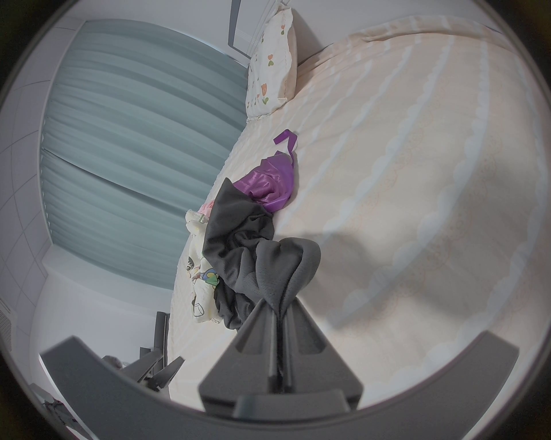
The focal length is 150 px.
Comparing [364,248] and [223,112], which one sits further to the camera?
[223,112]

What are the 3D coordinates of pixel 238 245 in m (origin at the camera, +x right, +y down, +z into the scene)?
(-0.053, 0.037, 0.210)

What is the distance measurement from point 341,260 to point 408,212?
0.08 meters

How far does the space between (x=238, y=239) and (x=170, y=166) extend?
1.49 metres

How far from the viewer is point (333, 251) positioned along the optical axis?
0.488 ft

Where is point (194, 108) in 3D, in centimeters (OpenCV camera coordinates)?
(-70.3, -96.8, 100.3)

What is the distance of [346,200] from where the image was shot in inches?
6.18

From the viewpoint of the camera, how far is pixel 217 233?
19.6 cm

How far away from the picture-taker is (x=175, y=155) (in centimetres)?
116.8

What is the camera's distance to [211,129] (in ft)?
3.80

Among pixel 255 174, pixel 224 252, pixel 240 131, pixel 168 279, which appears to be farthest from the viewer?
pixel 168 279

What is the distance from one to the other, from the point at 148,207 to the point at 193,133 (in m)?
0.96

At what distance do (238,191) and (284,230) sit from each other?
0.299 feet

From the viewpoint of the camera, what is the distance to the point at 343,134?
191 mm

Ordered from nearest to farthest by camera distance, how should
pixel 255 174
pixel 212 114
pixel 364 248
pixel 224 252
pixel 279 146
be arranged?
pixel 364 248 → pixel 224 252 → pixel 255 174 → pixel 279 146 → pixel 212 114

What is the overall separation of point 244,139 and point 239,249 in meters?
0.77

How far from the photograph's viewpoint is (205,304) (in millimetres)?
202

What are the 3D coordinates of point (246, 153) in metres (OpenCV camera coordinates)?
(-0.118, -0.278, 0.589)

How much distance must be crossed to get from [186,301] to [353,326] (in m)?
0.79

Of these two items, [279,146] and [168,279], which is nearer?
[279,146]

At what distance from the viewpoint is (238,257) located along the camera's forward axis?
18.7cm

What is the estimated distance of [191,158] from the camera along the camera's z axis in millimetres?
1242

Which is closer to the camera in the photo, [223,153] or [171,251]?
[223,153]
